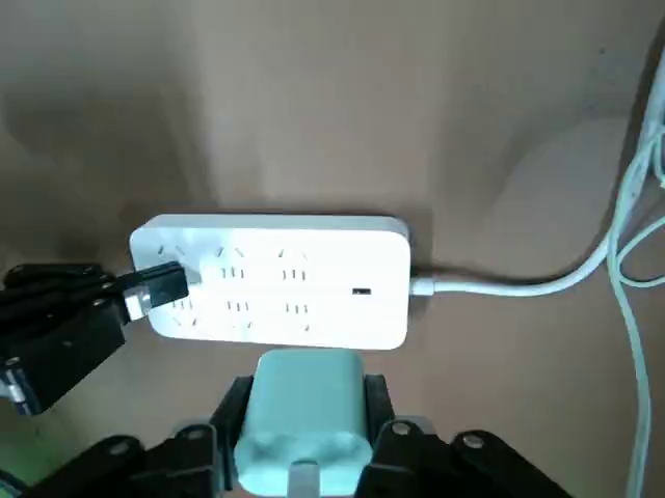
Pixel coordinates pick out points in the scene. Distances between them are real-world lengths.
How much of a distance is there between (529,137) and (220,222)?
196 mm

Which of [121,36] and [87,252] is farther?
[87,252]

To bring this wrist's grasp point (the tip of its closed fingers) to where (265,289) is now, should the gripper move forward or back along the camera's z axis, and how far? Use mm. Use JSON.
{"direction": "forward", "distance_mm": 109}

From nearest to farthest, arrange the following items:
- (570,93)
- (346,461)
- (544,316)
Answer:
1. (346,461)
2. (570,93)
3. (544,316)

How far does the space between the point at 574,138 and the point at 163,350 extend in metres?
0.333

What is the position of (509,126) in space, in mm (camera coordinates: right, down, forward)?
(103, -73, 234)

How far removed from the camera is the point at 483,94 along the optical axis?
0.751 ft

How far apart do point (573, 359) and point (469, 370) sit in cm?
7.5

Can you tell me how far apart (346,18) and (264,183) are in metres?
0.108

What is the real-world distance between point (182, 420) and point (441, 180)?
0.307 m

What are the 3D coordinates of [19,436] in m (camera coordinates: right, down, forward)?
(-0.312, 0.184, 0.397)

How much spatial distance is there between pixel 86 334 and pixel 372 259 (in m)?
0.159

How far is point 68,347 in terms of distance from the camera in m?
0.190

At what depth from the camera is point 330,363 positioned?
146 millimetres

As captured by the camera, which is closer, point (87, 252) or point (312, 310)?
point (312, 310)

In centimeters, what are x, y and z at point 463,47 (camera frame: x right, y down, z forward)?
(7.2, -11.2, 22.0)

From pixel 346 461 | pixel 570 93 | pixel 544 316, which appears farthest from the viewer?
pixel 544 316

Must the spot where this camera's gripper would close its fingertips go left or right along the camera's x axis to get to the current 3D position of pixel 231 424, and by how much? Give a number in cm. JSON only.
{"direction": "left", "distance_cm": 2.2}

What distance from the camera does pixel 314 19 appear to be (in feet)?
0.728

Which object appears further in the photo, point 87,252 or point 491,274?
point 87,252

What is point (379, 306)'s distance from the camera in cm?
26.0

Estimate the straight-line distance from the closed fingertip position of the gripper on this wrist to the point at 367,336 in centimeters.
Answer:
11.9

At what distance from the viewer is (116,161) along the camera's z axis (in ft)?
0.880

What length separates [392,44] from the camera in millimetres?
223

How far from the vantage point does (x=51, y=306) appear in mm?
205

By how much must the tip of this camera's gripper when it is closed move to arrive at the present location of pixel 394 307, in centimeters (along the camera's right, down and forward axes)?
(4.7, -1.8, 10.4)

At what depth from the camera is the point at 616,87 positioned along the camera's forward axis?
220mm
